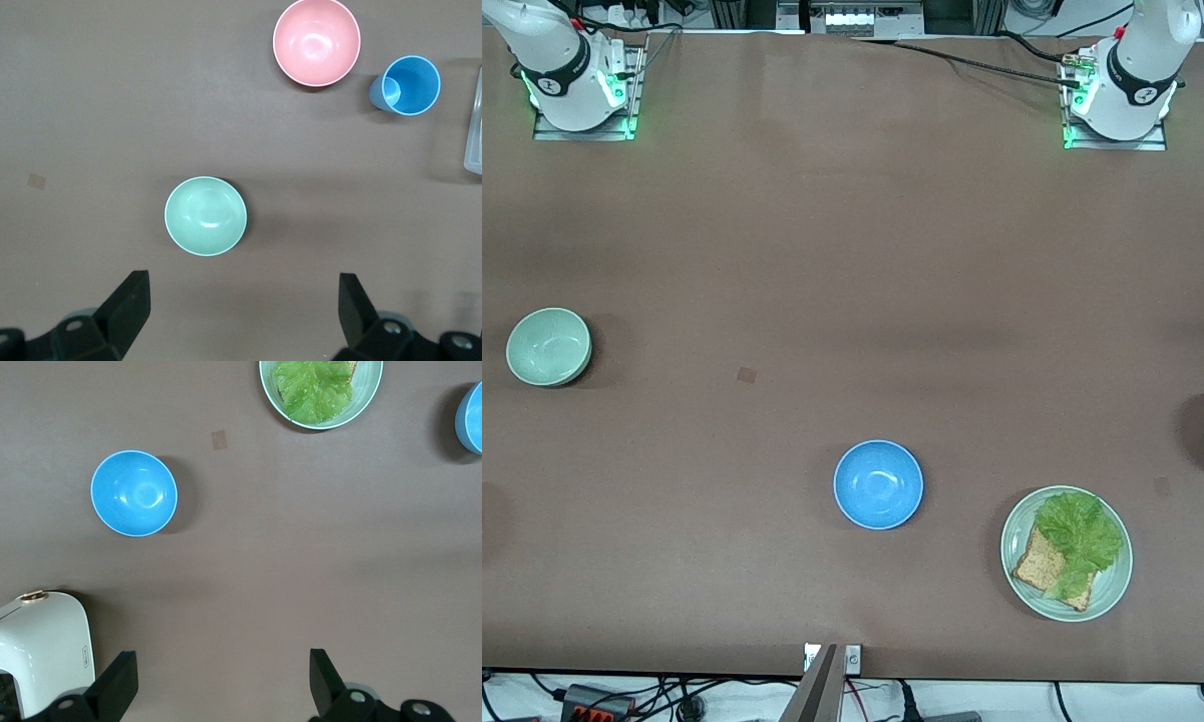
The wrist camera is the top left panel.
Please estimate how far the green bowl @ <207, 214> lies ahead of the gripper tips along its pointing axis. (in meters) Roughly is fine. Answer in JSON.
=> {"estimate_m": 0.41}
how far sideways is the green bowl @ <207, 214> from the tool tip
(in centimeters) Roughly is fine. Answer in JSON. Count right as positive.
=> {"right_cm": -10}
